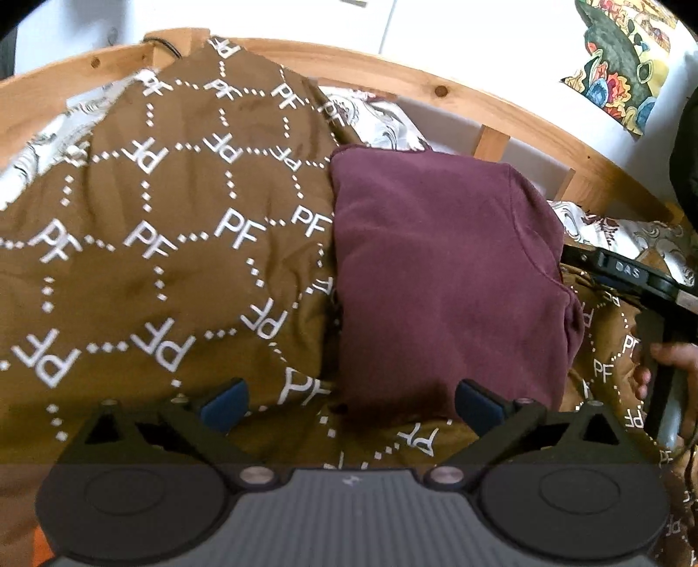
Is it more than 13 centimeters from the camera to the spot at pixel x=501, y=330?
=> Yes
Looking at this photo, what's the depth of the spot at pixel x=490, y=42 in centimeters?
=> 36.2
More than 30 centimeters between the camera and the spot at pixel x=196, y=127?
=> No
